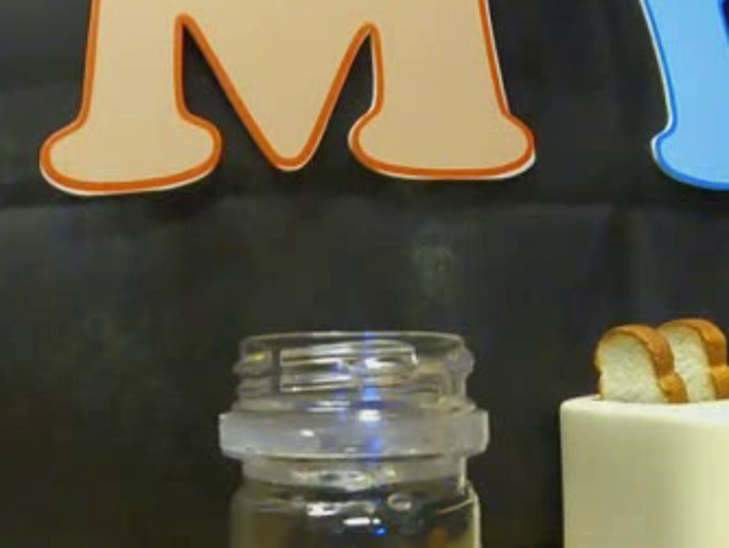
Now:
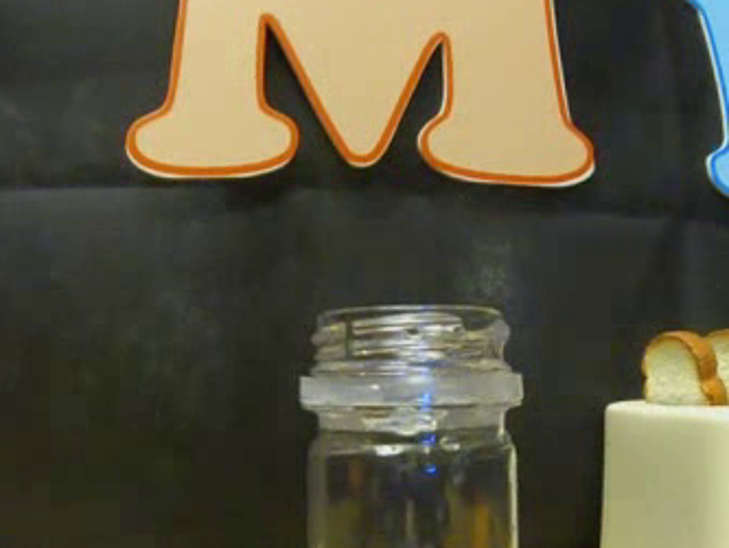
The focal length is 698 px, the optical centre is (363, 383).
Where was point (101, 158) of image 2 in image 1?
[17, 178]
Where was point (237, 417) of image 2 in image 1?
[177, 439]
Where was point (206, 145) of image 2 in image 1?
[126, 157]
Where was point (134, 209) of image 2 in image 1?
[55, 228]
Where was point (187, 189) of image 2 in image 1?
[107, 205]
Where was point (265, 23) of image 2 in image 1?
[182, 24]
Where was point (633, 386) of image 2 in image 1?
[587, 382]
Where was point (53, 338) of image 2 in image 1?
out of view
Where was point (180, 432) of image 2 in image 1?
[120, 458]
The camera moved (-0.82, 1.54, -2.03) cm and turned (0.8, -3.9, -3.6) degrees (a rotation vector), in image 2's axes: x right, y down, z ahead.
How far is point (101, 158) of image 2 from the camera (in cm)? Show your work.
Match in image 1: (17, 178)
Lens distortion: too large to triangulate
Depth by eye ~ 45.6 cm
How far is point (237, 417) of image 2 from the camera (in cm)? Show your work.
Match in image 1: (177, 439)
Lens distortion: too large to triangulate
Depth by eye ~ 49.6 cm
